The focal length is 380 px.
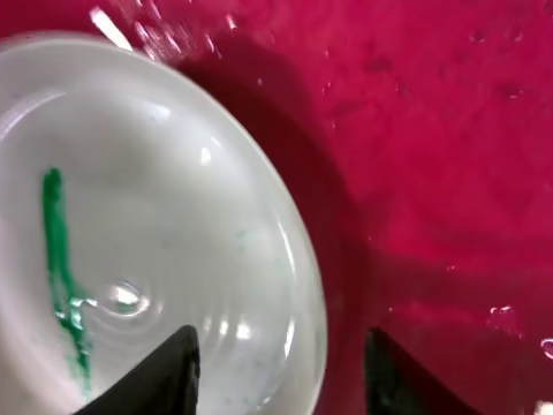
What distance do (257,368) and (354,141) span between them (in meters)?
0.096

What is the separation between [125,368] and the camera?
167mm

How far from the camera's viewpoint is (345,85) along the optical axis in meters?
0.120

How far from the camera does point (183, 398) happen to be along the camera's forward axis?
82 mm

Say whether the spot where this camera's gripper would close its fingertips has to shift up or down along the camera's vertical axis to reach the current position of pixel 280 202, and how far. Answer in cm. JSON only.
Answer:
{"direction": "up", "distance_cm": 3.6}

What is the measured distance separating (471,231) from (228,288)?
0.289 feet

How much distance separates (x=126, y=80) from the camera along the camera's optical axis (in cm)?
13.4

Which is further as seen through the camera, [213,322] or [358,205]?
[213,322]

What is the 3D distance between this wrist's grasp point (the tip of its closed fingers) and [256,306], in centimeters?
4.9

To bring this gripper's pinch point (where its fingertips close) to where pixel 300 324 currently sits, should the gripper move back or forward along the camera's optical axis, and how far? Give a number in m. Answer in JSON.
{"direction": "forward", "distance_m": 0.044}

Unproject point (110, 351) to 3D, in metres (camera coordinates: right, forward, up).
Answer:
(-0.075, 0.168, -0.064)

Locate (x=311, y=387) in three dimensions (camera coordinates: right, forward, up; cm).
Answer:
(1.4, 14.3, -6.9)

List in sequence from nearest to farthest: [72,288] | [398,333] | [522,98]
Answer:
[522,98] → [398,333] → [72,288]

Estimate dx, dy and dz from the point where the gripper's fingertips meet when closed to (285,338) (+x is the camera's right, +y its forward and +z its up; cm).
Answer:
(0.2, 4.7, -1.5)

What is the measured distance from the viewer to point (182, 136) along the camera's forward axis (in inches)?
5.29

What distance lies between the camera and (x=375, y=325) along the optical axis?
0.438ft

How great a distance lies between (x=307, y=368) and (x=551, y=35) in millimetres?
133

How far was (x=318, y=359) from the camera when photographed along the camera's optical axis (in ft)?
0.460

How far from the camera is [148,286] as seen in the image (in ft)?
0.507

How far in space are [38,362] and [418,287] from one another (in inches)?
7.11

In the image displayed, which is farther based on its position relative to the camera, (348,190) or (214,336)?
(214,336)

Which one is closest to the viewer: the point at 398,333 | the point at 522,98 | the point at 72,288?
the point at 522,98

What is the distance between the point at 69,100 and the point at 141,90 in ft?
0.108

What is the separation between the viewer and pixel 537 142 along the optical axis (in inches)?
4.25

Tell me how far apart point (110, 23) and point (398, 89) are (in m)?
0.107

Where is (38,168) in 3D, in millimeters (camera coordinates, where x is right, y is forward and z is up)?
(-100, 157, 16)

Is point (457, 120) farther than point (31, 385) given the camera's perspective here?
No
